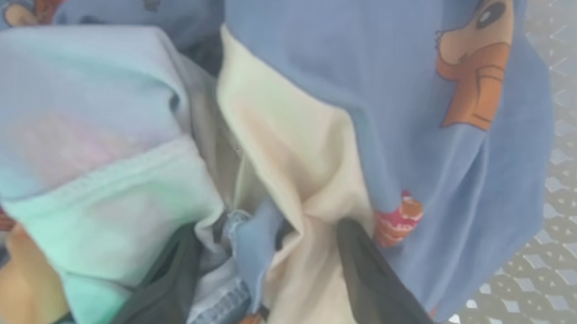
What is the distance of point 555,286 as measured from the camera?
0.135 metres

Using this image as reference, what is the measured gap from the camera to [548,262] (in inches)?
5.45

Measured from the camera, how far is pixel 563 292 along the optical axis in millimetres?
132

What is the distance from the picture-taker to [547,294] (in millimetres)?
136

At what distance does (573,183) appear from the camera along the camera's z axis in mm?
134
